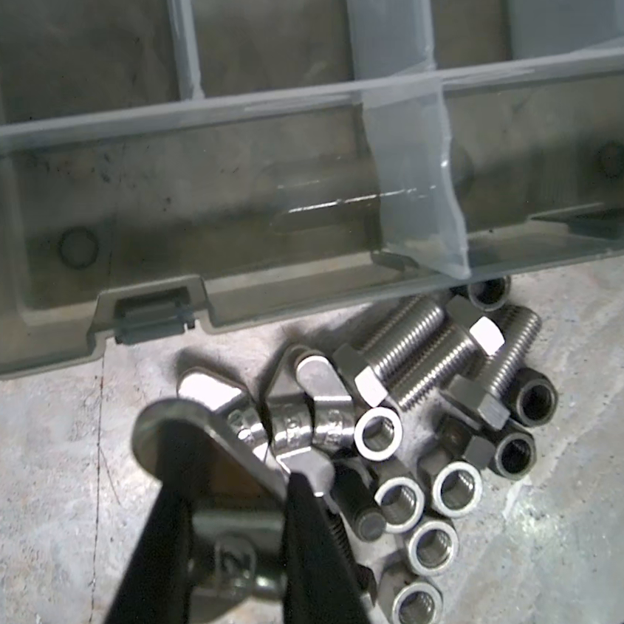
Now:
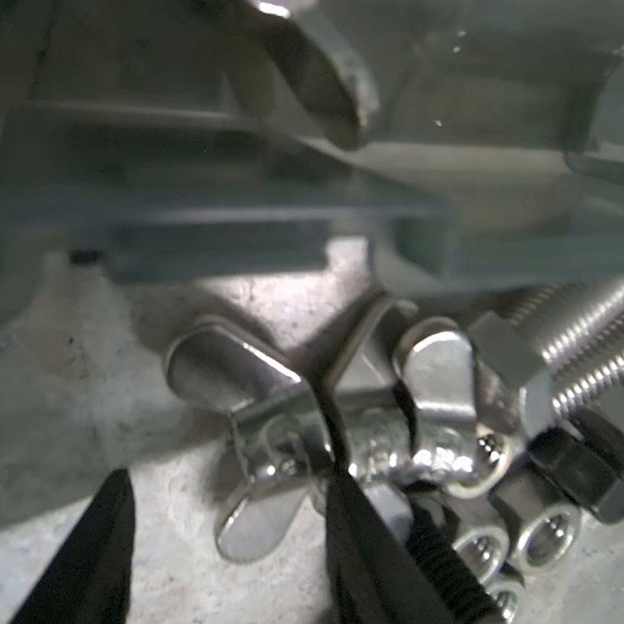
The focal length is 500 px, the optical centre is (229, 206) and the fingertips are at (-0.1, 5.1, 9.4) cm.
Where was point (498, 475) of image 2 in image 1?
[400, 445]
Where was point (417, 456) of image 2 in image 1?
[319, 427]
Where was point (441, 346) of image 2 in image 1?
[311, 364]
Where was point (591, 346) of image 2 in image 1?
[413, 354]
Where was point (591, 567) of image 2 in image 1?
[548, 530]
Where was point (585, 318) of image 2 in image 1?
[407, 338]
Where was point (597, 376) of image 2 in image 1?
[432, 373]
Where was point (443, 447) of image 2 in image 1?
[334, 421]
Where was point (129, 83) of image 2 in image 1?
[143, 275]
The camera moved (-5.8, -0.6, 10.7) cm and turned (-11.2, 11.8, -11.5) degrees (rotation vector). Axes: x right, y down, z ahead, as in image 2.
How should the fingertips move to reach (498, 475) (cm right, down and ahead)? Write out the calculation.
In image 1: (400, 445)
Lens distortion: small
With the camera's turn undone = (400, 445) rotated by (11.2, -11.8, 11.5) degrees = (248, 344)
Shift in x = 248 - 498 = -250 px
Pixels from centre = 248 - 229 = 19 px
Depth = (focal length * move right - pixels from centre * move ahead) / shift = (500 * (-5.8) - 19 * 10.7) / (-250) = (-2900 - 203.3) / (-250) = -3103.3 / (-250) = 12.4 cm
Right of the camera: about 6.7 cm
Down from the camera: about 6.3 cm
Offset = (right, down, depth) - fingertips = (6.7, 6.3, 12.4) - (-0.1, 5.1, 9.4) = (6.8, 1.2, 3.0) cm
Is that point where the fingertips would close? no
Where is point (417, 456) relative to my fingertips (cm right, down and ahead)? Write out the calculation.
In image 1: (319, 427)
Lens distortion: small
With the camera's turn undone = (319, 427) rotated by (11.2, -11.8, 11.5) degrees = (180, 320)
Shift in x = 180 - 417 = -237 px
Pixels from centre = 180 - 229 = -49 px
Depth = (focal length * move right - pixels from centre * move ahead) / shift = (500 * (-5.8) - (-49) * 10.7) / (-237) = (-2900 - (-524.3)) / (-237) = -2375.7 / (-237) = 10.0 cm
Right of the camera: about 3.8 cm
Down from the camera: about 4.7 cm
Offset = (right, down, depth) - fingertips = (3.8, 4.7, 10.0) - (-0.1, 5.1, 9.4) = (3.9, -0.4, 0.6) cm
Is that point where the fingertips would close? maybe
